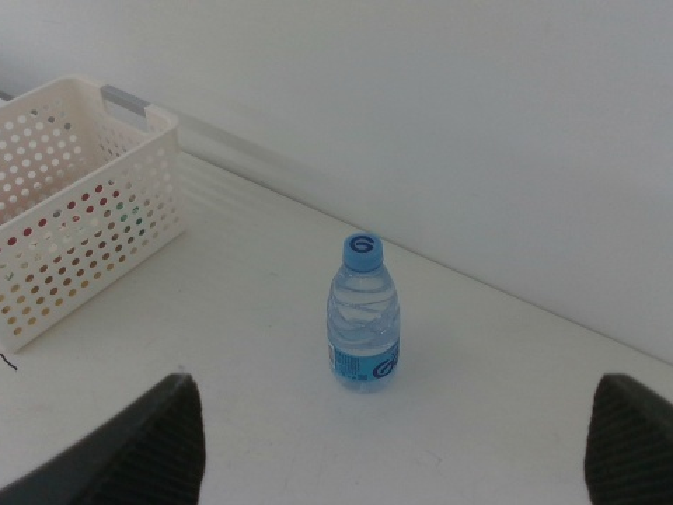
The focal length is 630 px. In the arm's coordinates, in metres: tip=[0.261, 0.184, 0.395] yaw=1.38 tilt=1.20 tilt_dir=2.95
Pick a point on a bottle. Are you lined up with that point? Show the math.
Bottle: at (363, 300)
Going straight down, the gripper lands: below the picture
Offset right in the picture ≈ -0.002 m
Offset up in the picture ≈ 0.285 m
Picture right, in the arm's axes = (cos(yaw), sin(yaw)) = (cos(1.38), sin(1.38)) = (0.190, 0.982)
Picture up, in the arm's axes = (-sin(yaw), cos(yaw)) = (-0.982, 0.190)
Move = offset right × picture right + offset up × picture up = -0.002 × (0.190, 0.982) + 0.285 × (-0.982, 0.190) = (-0.280, 0.052) m
New position = tip + move = (0.261, 0.184) + (-0.280, 0.052) = (-0.019, 0.236) m
Length of the move = √((-0.280)² + 0.052²) = 0.285 m
Lined up (within 0.02 m)? 0.285 ≥ 0.02, so no
